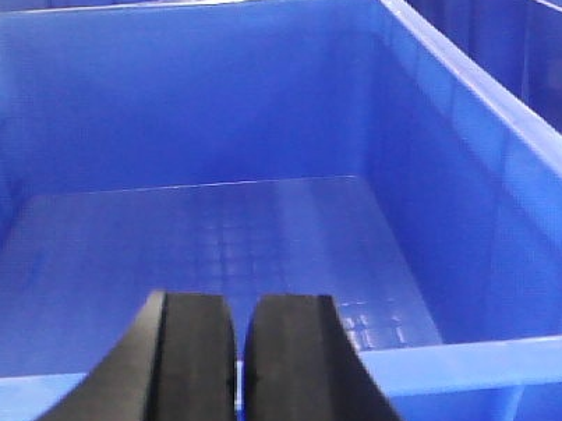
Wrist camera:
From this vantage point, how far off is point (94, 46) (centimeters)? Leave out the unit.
52.7

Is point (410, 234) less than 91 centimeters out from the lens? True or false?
true

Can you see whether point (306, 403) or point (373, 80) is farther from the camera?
point (373, 80)

